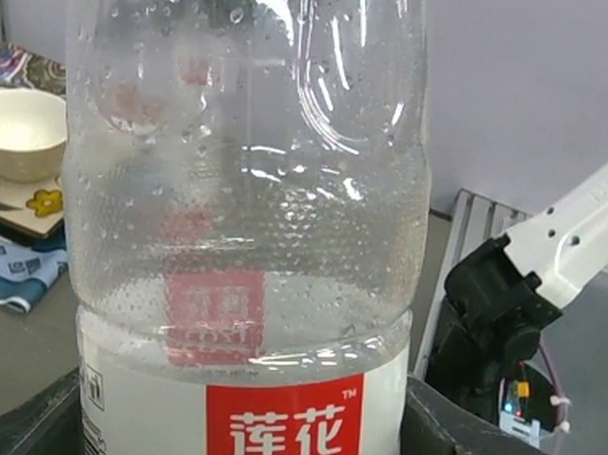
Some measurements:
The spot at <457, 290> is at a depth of 554 millimeters.
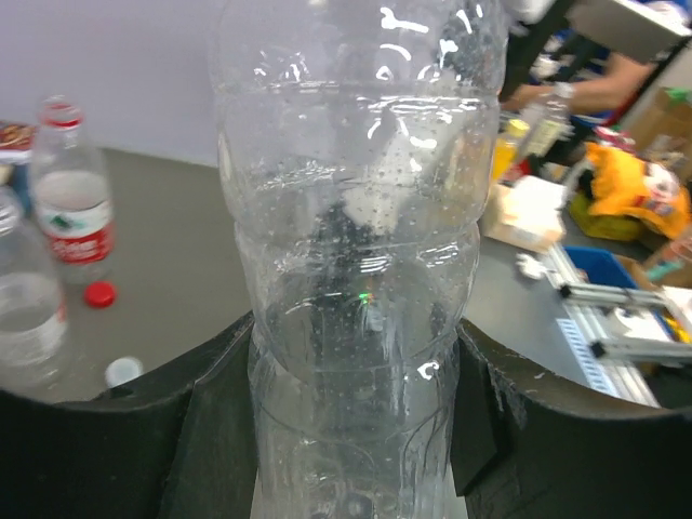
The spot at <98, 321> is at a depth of 479 millimeters.
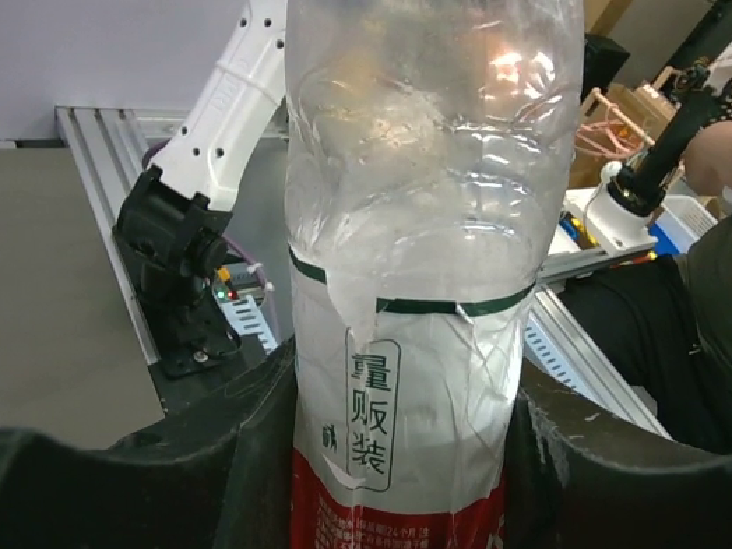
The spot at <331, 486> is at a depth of 90 millimeters.
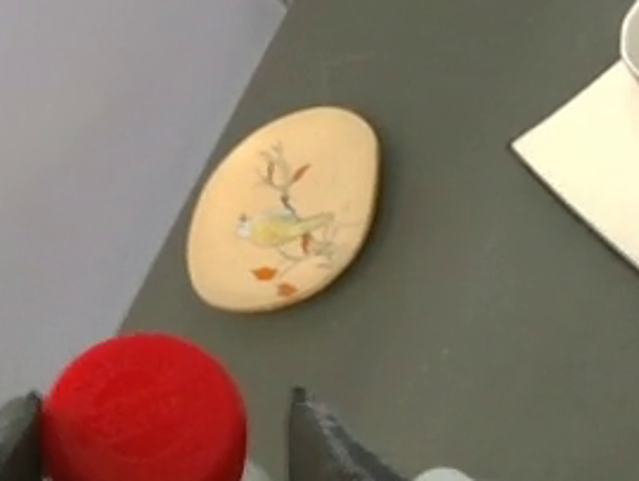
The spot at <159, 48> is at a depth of 928 millimeters.
